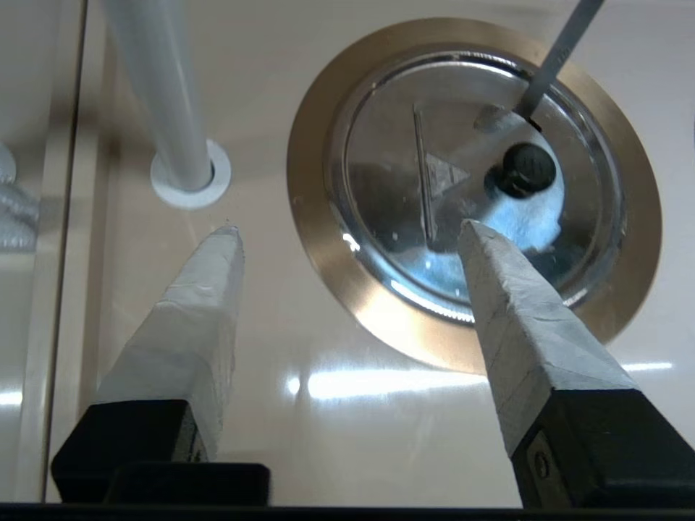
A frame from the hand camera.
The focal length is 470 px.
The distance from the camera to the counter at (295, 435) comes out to 303 millimetres.
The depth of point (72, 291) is 288 millimetres.
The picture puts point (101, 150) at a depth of 325 millimetres.
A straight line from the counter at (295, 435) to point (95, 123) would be 260 millimetres long.
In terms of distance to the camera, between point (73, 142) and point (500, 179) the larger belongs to point (500, 179).
